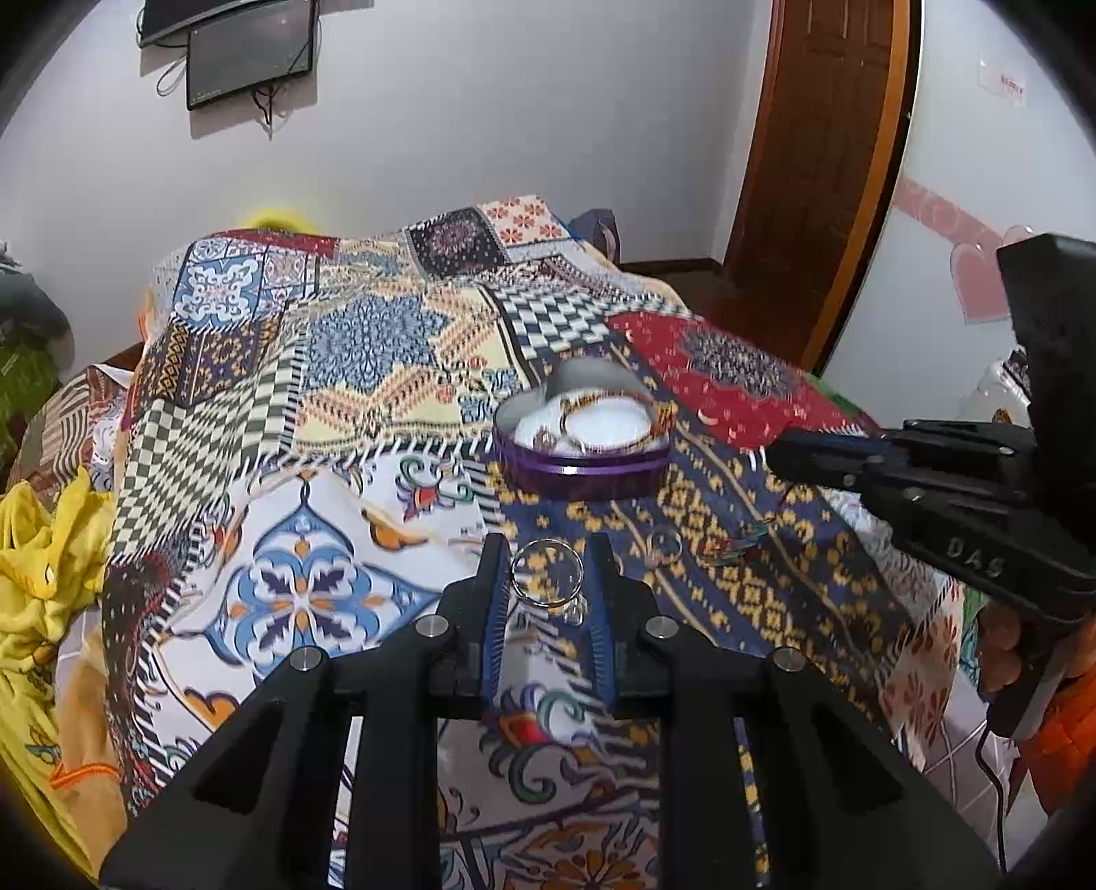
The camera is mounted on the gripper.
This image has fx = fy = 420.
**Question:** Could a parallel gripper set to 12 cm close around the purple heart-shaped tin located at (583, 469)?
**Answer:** Yes.

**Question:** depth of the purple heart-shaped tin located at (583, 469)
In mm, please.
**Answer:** 215 mm.

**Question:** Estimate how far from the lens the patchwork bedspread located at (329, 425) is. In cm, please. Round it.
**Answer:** 25 cm.

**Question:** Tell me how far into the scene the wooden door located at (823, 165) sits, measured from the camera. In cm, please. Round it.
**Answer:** 122 cm.

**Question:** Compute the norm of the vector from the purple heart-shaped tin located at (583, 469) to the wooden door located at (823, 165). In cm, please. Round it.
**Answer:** 195 cm.

